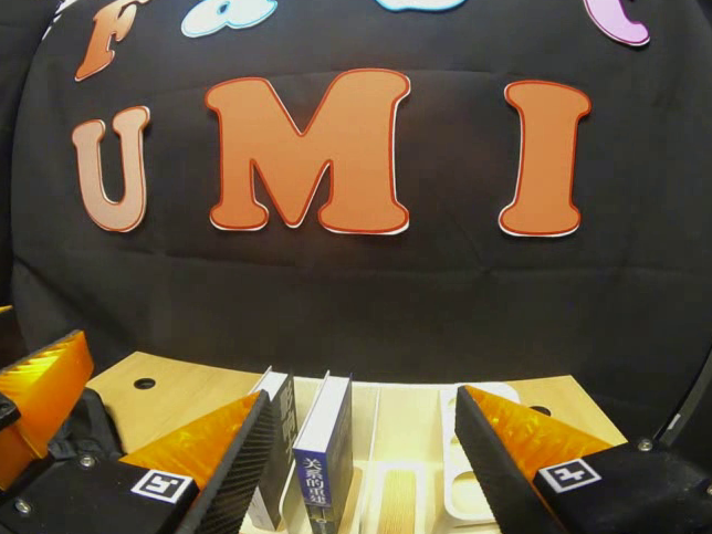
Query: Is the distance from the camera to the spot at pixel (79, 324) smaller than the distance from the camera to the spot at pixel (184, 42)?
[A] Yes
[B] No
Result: B
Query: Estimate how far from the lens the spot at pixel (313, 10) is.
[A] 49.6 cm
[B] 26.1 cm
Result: A
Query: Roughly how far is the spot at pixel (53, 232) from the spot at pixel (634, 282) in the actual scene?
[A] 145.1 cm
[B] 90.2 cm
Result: A
